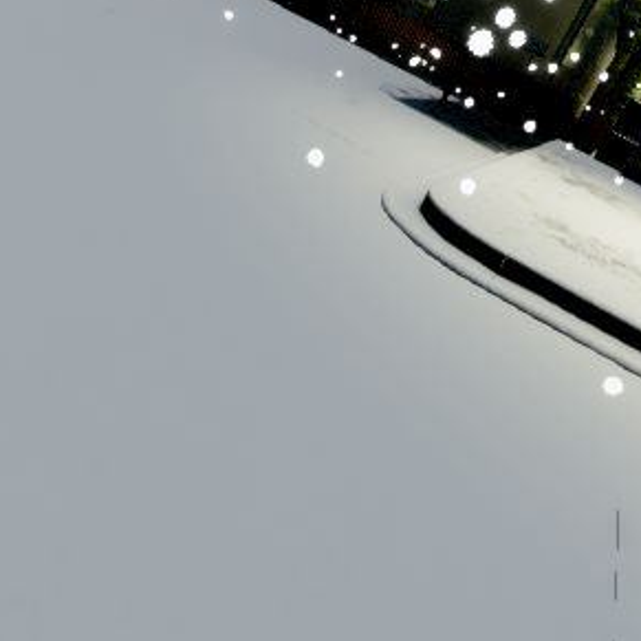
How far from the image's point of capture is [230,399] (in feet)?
9.90

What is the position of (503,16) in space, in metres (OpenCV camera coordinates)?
(1.55, -2.53, 6.09)

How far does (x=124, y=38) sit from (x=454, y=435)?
23.0 feet

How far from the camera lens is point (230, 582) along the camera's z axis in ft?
7.08

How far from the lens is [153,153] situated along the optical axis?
5400 mm

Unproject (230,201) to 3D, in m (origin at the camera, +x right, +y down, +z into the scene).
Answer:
(-0.64, -0.84, 5.20)

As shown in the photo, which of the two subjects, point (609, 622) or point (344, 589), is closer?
point (344, 589)

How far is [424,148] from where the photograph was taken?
1084 centimetres

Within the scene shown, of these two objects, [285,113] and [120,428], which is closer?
[120,428]

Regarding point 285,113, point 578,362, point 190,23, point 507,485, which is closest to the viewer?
point 507,485

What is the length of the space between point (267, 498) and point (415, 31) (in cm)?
2930

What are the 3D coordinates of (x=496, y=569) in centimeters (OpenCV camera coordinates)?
(71, 101, 274)

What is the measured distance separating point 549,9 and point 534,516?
40.4ft

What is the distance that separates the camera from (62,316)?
3074mm

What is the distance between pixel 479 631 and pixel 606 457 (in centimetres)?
202

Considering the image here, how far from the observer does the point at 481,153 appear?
1311 cm

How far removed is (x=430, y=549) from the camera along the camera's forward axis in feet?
8.80

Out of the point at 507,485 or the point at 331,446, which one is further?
the point at 507,485

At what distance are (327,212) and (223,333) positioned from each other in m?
2.69

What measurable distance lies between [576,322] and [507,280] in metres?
0.69

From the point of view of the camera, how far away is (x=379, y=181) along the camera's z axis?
306 inches

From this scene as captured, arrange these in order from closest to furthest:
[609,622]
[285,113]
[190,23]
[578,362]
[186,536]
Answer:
1. [186,536]
2. [609,622]
3. [578,362]
4. [285,113]
5. [190,23]

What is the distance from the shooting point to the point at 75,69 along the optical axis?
21.5 feet
